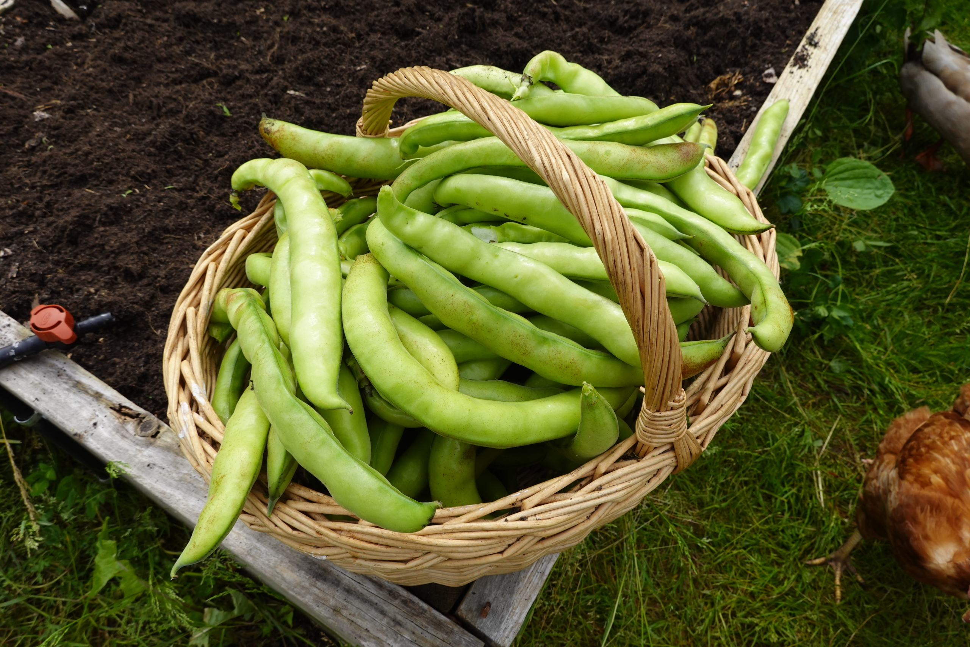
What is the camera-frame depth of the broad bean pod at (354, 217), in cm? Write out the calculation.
Edges: (334, 223), (376, 198)
Physical size across the line of sight ≈ 3.5 cm
Apparent size = √((376 - 334)² + (223 - 198)²) = 49 px
Focal length ≈ 1110 px
Depth = focal length × physical size / apparent size = 1110 × 3.5 / 49 = 79.3 cm
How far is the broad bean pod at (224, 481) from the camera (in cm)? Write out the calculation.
Edges: (247, 387), (175, 575)
Physical size across the line of sight ≈ 12.0 cm
Apparent size = √((247 - 175)² + (575 - 387)²) = 201 px
Depth = focal length × physical size / apparent size = 1110 × 12.0 / 201 = 66.3 cm
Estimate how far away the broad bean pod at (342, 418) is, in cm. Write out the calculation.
Edges: (341, 362), (369, 463)
Physical size across the line of sight ≈ 6.5 cm
Apparent size = √((369 - 341)² + (463 - 362)²) = 105 px
Depth = focal length × physical size / apparent size = 1110 × 6.5 / 105 = 68.7 cm
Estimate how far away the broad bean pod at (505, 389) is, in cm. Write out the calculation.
Edges: (459, 381), (561, 393)
Physical size across the line of sight ≈ 6.6 cm
Apparent size = √((561 - 459)² + (393 - 381)²) = 103 px
Depth = focal length × physical size / apparent size = 1110 × 6.6 / 103 = 71.1 cm
